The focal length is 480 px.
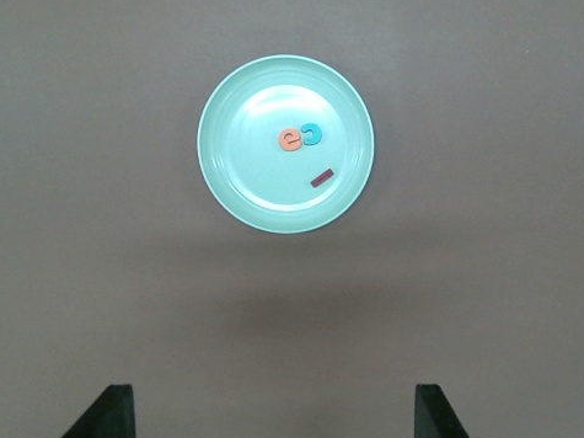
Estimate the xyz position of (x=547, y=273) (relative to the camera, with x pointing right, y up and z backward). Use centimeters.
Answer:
(31.3, -6.7, -57.2)

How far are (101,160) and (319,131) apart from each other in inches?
10.21

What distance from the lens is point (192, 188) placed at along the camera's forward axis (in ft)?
1.87

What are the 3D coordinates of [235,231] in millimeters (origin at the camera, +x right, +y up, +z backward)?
(-68, -15, -578)

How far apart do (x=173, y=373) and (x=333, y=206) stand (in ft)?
0.98

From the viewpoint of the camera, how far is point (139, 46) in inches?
21.32

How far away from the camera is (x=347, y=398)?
61.2 centimetres

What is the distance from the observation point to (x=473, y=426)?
2.010 feet

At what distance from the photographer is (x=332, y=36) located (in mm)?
531

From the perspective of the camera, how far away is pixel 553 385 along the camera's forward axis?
59.8 centimetres

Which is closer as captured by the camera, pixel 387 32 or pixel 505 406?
pixel 387 32

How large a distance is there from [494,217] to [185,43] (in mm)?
414

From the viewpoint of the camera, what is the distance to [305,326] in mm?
597

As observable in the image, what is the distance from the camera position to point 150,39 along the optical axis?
1.771 ft

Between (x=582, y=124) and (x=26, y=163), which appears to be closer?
(x=582, y=124)

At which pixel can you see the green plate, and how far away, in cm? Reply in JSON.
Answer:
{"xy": [246, 179], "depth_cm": 56.0}

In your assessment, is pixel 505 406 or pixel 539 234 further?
pixel 505 406

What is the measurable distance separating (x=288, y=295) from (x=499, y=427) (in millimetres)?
328
